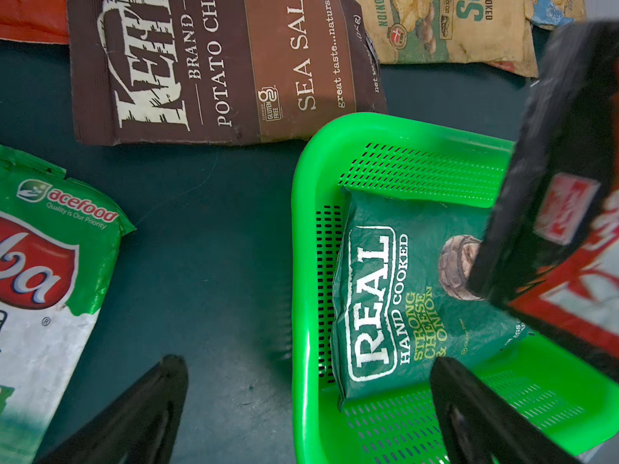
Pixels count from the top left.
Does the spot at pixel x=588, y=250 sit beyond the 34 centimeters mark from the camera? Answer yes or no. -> No
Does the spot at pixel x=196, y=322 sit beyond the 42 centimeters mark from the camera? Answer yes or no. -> No
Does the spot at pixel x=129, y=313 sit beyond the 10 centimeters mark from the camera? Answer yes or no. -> Yes
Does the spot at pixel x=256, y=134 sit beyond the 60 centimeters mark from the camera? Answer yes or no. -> No
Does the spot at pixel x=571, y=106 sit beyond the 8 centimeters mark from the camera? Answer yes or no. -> Yes
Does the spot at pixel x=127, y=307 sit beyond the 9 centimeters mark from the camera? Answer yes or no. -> Yes
